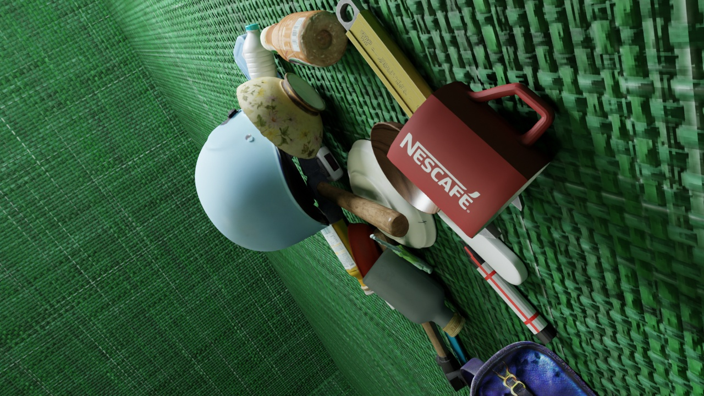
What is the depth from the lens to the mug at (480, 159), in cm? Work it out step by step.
Edge pixels: (531, 90), (428, 198)
Actual size parallel to the image plane ≈ 11.9 cm
Size in the image = sqrt((531 - 428)^2 + (198 - 90)^2) = 149 px
Focal length ≈ 500 px
Distance = focal length * actual size / size in the image = 500 * 11.9 / 149 = 39.9 cm
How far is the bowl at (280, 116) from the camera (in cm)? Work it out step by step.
Edge pixels: (239, 106), (325, 106)
Actual size parallel to the image plane ≈ 12.1 cm
Size in the image = 325 - 239 = 86 px
Distance = focal length * actual size / size in the image = 500 * 12.1 / 86 = 70.3 cm
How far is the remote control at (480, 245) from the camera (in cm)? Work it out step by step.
Edge pixels: (441, 211), (519, 284)
Actual size parallel to the image plane ≈ 12.0 cm
Size in the image = sqrt((519 - 441)^2 + (284 - 211)^2) = 107 px
Distance = focal length * actual size / size in the image = 500 * 12.0 / 107 = 56.1 cm
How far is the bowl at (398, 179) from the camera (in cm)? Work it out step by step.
Edge pixels: (381, 122), (420, 211)
Actual size parallel to the image plane ≈ 10.9 cm
Size in the image = sqrt((420 - 381)^2 + (211 - 122)^2) = 97 px
Distance = focal length * actual size / size in the image = 500 * 10.9 / 97 = 56.2 cm
